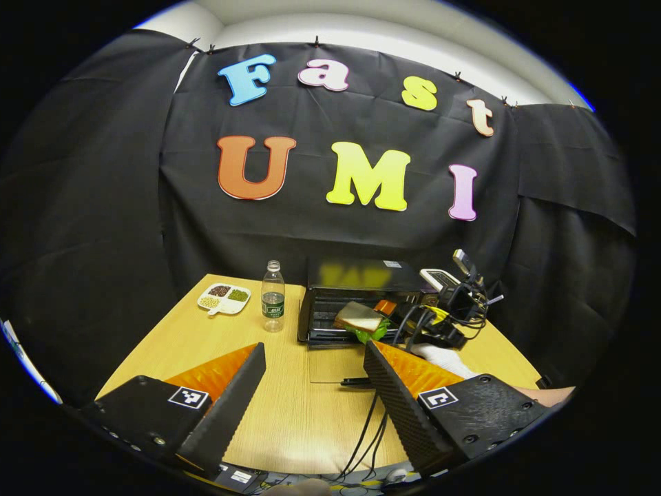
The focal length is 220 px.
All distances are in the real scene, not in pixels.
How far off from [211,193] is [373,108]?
74.9 cm

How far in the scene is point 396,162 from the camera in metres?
0.79

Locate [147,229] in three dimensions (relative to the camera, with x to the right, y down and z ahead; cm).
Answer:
(-68.9, -8.9, 61.4)

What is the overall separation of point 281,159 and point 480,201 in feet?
3.02

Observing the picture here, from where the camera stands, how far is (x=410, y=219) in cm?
85.2

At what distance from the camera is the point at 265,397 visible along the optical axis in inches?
12.34

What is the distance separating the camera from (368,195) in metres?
0.82

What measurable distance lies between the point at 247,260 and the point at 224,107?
0.72 m

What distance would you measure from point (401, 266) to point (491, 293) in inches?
29.59

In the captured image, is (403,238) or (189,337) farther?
(403,238)

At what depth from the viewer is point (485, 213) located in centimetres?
86.4

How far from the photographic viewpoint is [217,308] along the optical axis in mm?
538

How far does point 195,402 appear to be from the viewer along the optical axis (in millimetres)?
53

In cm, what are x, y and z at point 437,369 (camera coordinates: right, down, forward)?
(6.2, 7.6, 9.5)

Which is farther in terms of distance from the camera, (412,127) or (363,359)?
(412,127)

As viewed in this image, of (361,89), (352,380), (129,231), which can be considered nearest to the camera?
(352,380)

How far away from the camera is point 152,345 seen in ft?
1.11

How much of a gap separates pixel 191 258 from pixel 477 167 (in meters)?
1.37

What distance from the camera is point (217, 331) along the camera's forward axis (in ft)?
1.53

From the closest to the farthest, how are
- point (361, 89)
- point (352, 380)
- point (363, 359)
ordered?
point (352, 380) → point (363, 359) → point (361, 89)

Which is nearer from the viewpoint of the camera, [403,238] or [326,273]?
[326,273]

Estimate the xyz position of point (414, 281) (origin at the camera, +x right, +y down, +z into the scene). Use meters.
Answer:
(0.211, 0.092, 0.513)

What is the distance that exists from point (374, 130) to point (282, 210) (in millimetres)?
514
